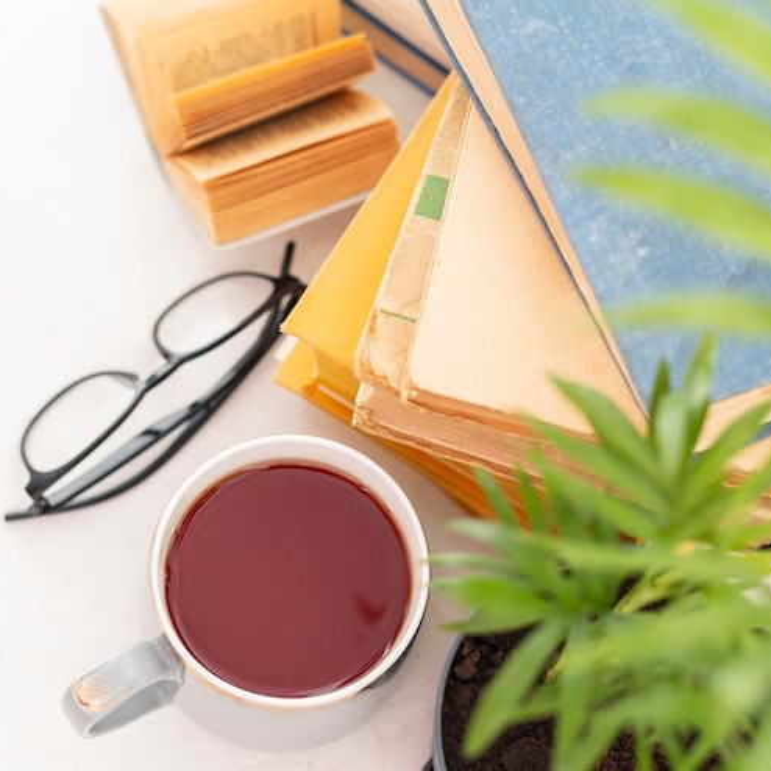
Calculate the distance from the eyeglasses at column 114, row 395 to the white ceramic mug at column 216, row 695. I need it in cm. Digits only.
12.0
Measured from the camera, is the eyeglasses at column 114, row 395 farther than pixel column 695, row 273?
Yes
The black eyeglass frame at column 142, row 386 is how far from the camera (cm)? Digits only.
55.4
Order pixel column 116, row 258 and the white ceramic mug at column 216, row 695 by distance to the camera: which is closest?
white ceramic mug at column 216, row 695
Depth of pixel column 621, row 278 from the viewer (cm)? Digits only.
43.5
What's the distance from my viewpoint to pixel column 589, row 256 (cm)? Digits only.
43.7
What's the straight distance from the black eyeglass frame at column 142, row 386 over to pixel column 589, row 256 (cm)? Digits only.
18.9
